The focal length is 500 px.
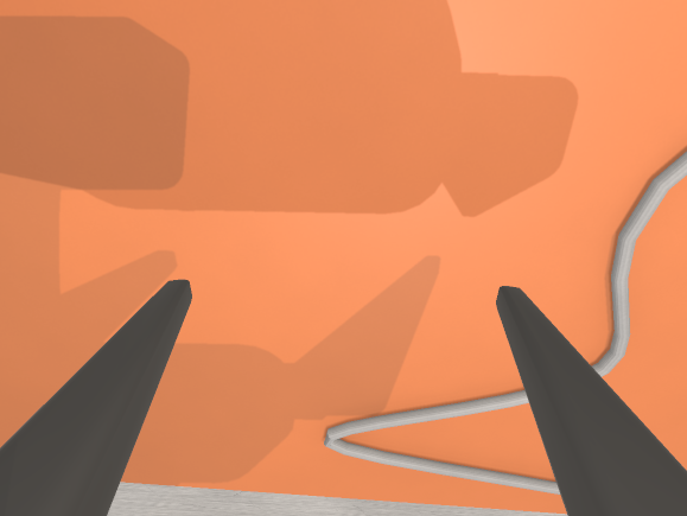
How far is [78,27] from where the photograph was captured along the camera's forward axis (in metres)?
0.126

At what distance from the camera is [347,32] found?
0.126 meters

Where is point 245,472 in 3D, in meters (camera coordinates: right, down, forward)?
(-0.044, 0.097, 0.229)

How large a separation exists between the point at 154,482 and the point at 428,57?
0.217 meters

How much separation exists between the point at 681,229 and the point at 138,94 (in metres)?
0.169

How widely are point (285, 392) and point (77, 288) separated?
3.32 inches

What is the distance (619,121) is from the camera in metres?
0.137

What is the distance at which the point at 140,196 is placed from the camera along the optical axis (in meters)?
0.152

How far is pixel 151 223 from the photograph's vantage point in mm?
158

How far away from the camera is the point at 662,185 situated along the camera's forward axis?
5.62 inches

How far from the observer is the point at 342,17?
0.124m

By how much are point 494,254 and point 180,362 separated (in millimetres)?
121

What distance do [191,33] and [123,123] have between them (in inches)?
1.29

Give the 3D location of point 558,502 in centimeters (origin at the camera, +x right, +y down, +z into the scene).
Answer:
(10.4, 11.8, 24.1)

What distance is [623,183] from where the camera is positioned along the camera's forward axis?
0.148 m

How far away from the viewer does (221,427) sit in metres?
0.212

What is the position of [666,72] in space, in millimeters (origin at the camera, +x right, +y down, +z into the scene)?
(86, -49, 130)
